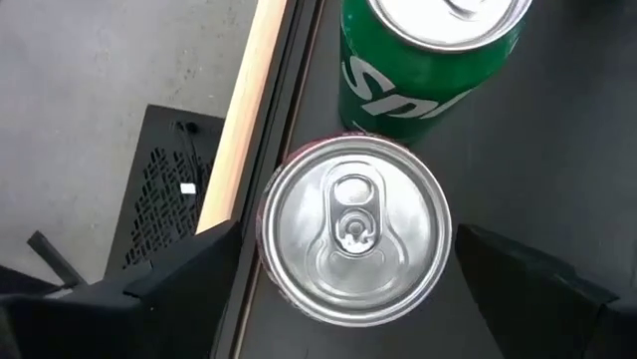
How far from the camera would you say the spot at (602,104) is, in centimetres? 21.5
Measure the straight-line distance from the spot at (115,16) to the spot at (129,138). (Unit: centimetres) 42.3
how far is it the spot at (119,60) to the spot at (76,70)
(Unit: centimetres) 15.3
Report the depth value at the spot at (119,60). (Unit: centimetres) 105.9
